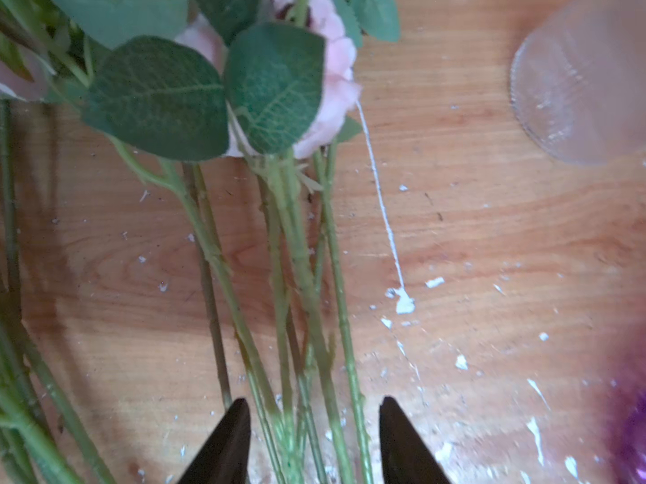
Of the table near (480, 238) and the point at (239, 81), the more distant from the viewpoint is the table near (480, 238).
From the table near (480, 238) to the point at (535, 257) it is 3.4 cm.
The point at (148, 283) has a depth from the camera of 15.5 cm.
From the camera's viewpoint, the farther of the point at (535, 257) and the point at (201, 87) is the point at (535, 257).
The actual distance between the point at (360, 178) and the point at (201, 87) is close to 10.4 cm.
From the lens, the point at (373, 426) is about 16.1 cm away.
